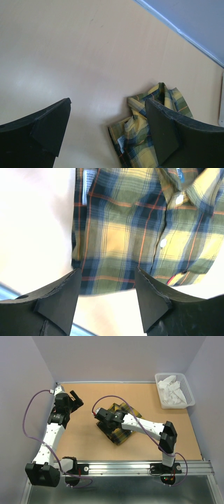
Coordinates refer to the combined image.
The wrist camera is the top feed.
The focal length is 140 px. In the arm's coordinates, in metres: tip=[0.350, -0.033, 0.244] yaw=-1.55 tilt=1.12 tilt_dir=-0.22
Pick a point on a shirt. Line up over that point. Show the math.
Shirt: pixel (140, 136)
Where the gripper would land: (71, 104)
Offset right in the picture ≈ 0.184 m
Offset up in the picture ≈ -0.091 m
Picture right, in the arm's axes = (cos(yaw), sin(yaw)) = (cos(-1.55), sin(-1.55)) = (0.021, -1.000)
Picture up, in the arm's axes = (-sin(yaw), cos(yaw)) = (1.000, 0.021)
Move = offset right · picture right + offset up · picture up = 0.184 · (0.021, -1.000) + (-0.091) · (1.000, 0.021) = (-0.087, -0.186) m
Goal = tip + move = (0.350, -0.033) + (-0.087, -0.186) = (0.263, -0.219) m
Length of the move = √((-0.087)² + (-0.186)²) = 0.205 m
Lined up to begin with (within 0.02 m)? 0.205 ≥ 0.02, so no
